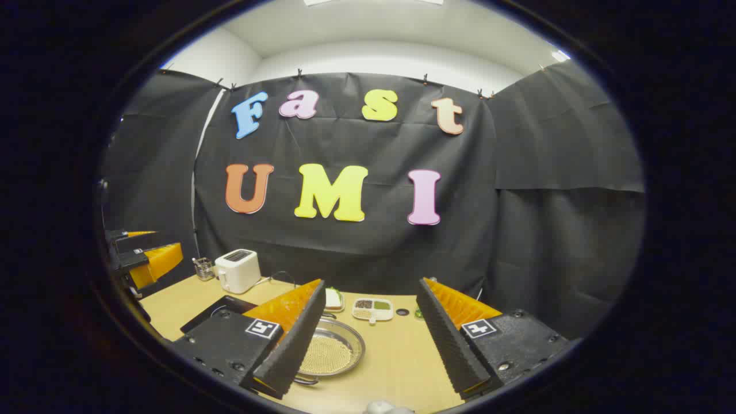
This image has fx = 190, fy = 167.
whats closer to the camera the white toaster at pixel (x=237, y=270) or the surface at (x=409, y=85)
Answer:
The white toaster at pixel (x=237, y=270).
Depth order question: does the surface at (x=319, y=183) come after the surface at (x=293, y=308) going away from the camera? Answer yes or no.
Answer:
Yes.
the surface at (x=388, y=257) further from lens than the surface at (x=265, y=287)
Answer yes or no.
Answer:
Yes.
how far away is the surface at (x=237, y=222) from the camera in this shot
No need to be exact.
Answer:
~845 millimeters.
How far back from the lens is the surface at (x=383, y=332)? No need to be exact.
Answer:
~509 millimeters.
